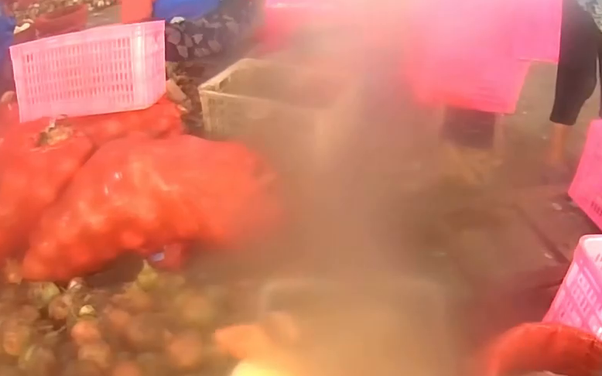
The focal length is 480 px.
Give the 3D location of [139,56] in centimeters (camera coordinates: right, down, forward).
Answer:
(-53.2, -45.2, 148.1)

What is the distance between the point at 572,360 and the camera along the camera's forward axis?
0.642 metres

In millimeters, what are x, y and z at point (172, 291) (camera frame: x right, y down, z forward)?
(-343, 264, 1209)

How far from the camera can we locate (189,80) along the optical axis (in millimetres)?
2261

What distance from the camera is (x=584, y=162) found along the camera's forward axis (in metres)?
1.339

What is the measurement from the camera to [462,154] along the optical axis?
1499 millimetres

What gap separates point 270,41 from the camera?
8.023ft

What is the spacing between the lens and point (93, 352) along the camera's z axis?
84.8cm

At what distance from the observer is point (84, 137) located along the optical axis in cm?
132.1

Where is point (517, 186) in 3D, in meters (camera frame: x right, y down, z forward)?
(0.712, -0.025, 1.468)

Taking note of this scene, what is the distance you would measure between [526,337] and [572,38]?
1.281 m

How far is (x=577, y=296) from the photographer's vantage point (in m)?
0.829

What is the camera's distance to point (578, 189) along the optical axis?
1.359m
